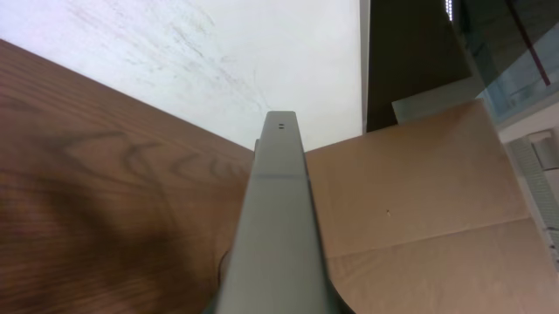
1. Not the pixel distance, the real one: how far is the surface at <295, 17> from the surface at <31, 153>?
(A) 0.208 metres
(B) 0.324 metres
(B) 0.324 metres
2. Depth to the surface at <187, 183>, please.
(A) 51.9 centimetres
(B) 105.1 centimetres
(A) 51.9 centimetres
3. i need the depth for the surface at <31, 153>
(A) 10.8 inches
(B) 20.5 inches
(A) 10.8 inches
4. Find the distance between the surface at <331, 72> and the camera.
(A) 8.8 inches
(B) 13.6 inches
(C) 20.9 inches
(C) 20.9 inches
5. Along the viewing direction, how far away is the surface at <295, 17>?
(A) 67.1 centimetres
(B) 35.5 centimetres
(B) 35.5 centimetres
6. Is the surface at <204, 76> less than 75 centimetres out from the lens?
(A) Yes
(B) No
(A) Yes
